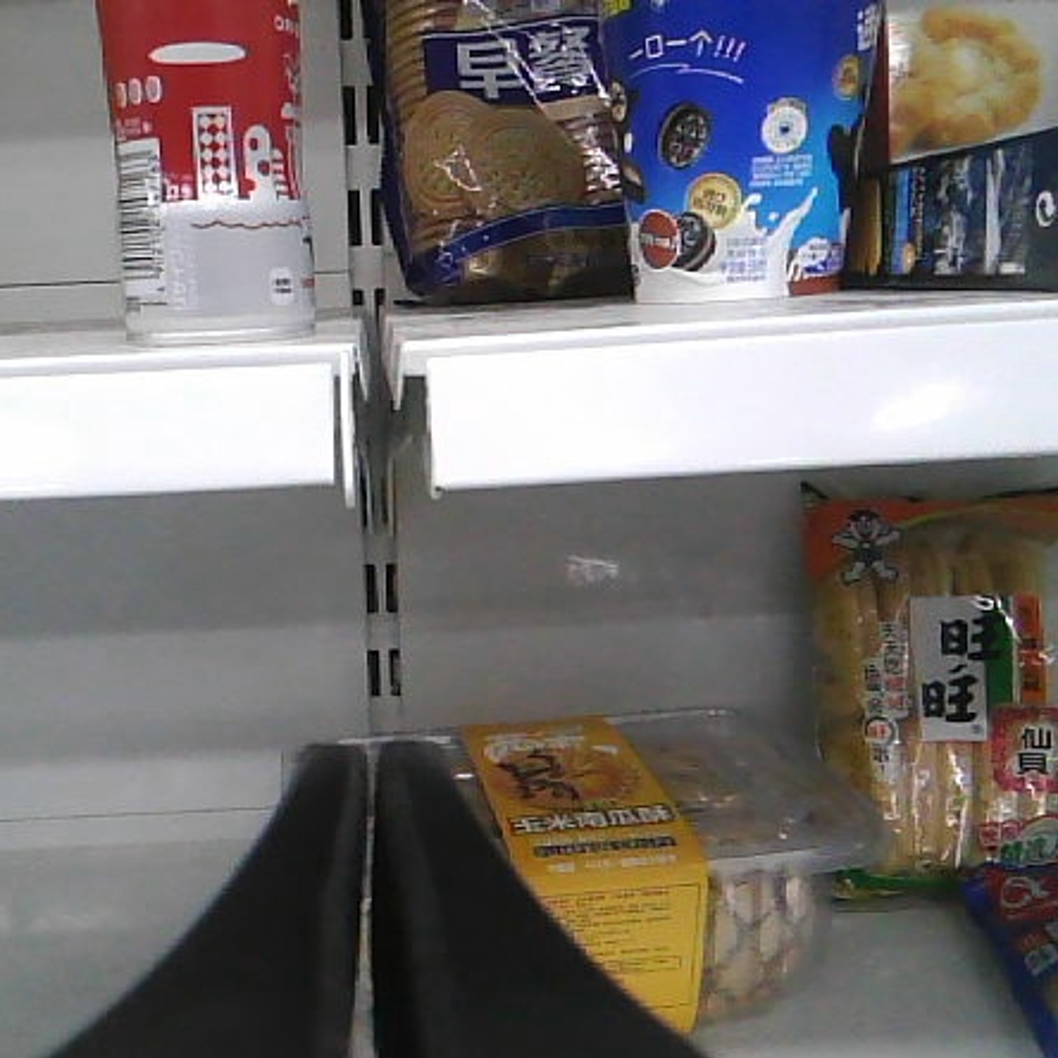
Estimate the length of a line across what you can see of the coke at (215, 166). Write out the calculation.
True size ≈ 4.9 cm
Edge pixels: (118, 173), (296, 162)
Size in the image = √((296 − 118)² + (173 − 162)²) = 178 px
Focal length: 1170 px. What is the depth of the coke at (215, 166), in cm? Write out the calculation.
Depth = focal length × true size ÷ size in the image = 1170 × 4.9 ÷ 178 = 32.2 cm
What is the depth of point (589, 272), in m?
0.525
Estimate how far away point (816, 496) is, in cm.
61.5
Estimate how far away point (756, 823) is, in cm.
47.7
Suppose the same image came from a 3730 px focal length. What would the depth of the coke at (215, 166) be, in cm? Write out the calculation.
Depth = focal length × true size ÷ size in the image = 3730 × 4.9 ÷ 178 = 102.7 cm
